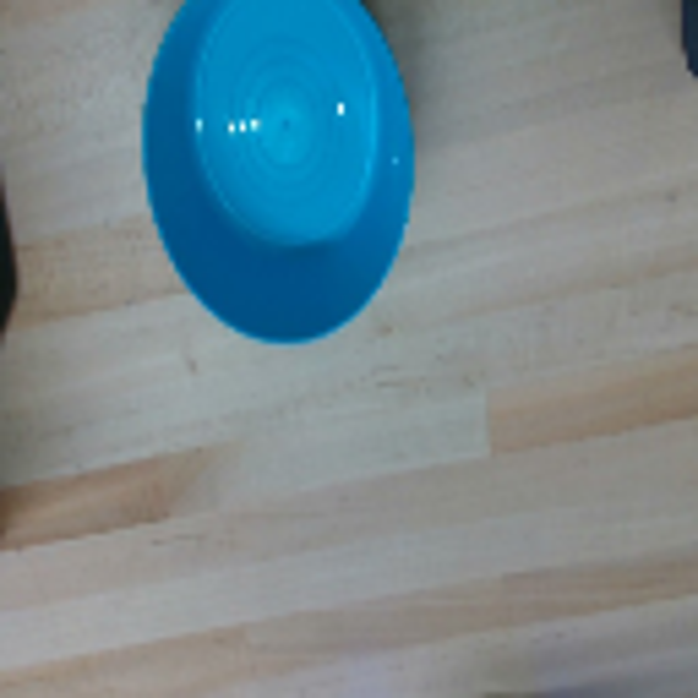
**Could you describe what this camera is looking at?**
A shiny blue bowl sits near the top of the view on a pale wooden surface made of joined strips. Dark shapes poke in at the left edge and the top right corner, and the rest of the surface is mostly clear.

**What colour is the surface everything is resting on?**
It is a pale, light-brown wood colour.

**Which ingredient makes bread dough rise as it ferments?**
Yeast

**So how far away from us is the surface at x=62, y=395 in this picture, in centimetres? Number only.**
41.1

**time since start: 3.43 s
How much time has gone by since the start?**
3.43 seconds have gone by since the start.

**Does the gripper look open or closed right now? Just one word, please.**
Open

